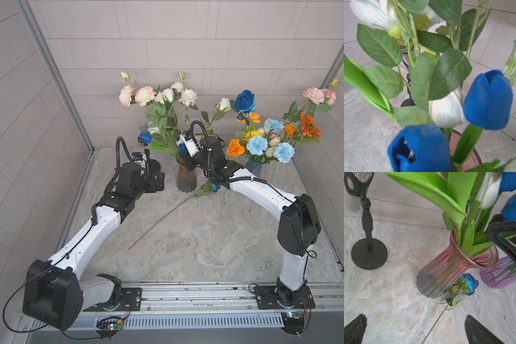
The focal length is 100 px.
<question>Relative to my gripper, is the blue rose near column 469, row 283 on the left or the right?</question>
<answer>right</answer>
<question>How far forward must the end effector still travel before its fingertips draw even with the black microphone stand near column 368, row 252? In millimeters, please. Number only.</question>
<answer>246</answer>
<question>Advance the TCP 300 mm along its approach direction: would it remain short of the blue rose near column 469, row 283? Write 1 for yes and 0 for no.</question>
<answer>0</answer>
